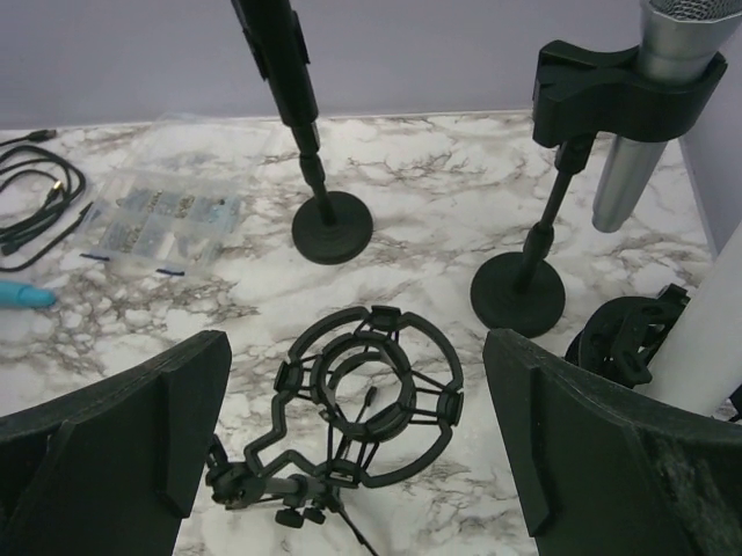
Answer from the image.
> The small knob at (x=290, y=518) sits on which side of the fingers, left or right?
Confirmed: left.
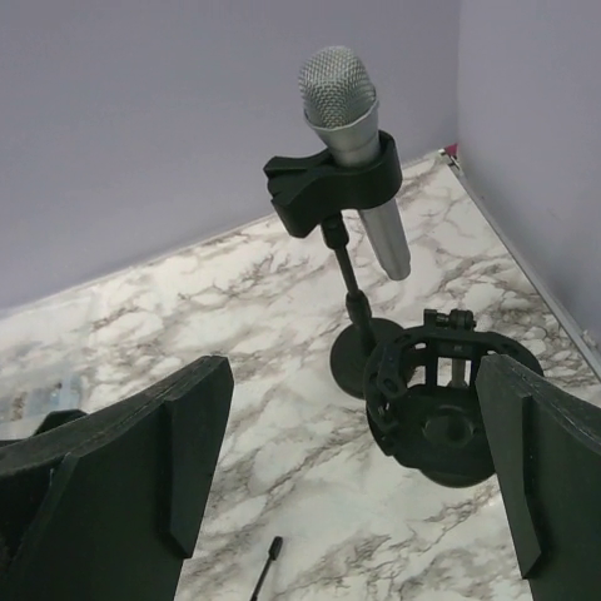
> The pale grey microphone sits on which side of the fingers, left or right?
Confirmed: left.
